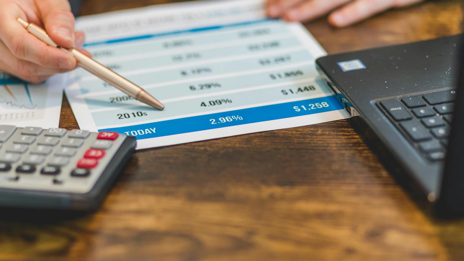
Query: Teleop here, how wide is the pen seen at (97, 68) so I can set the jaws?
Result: The pen seen at (97, 68): about 9 mm.
